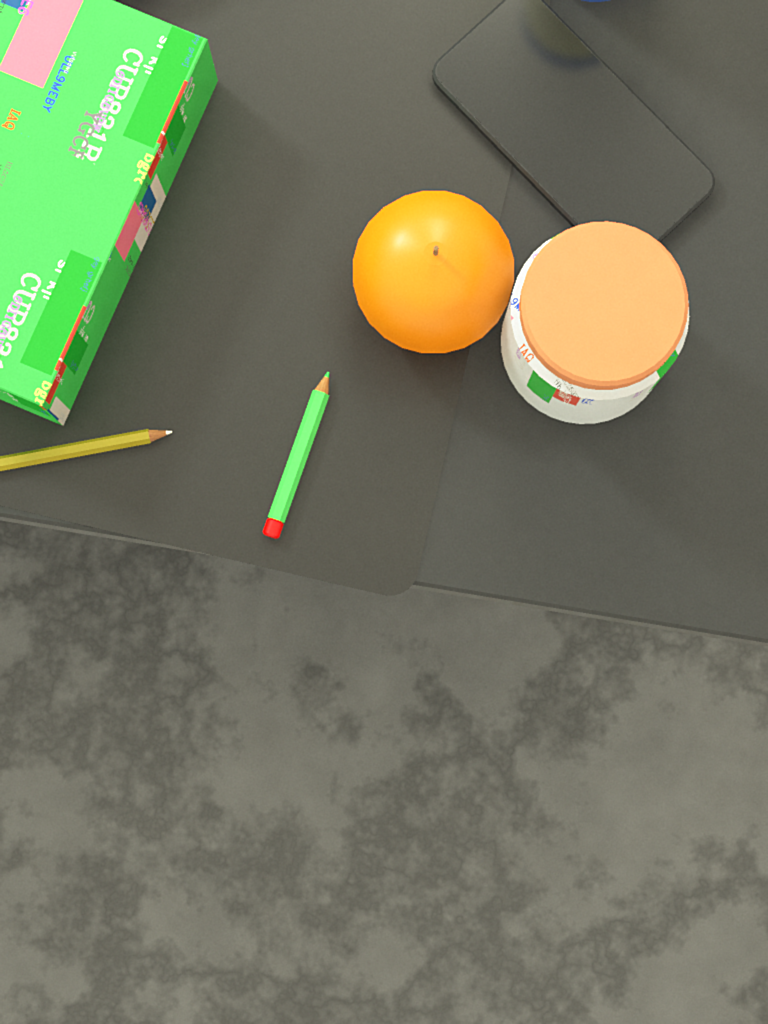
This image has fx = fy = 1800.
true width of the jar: 3.3 inches
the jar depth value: 33.4 inches
